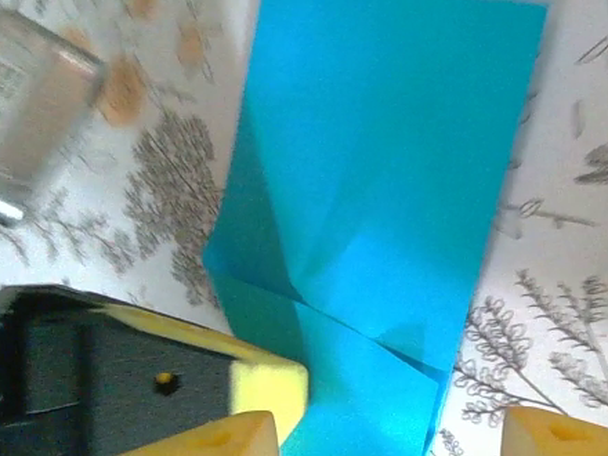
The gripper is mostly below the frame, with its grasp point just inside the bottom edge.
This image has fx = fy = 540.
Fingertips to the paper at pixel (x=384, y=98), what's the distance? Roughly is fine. About 10 cm straight-line.
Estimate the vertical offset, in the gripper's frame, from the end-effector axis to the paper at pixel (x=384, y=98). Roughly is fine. It's 4 cm up in the gripper's frame.
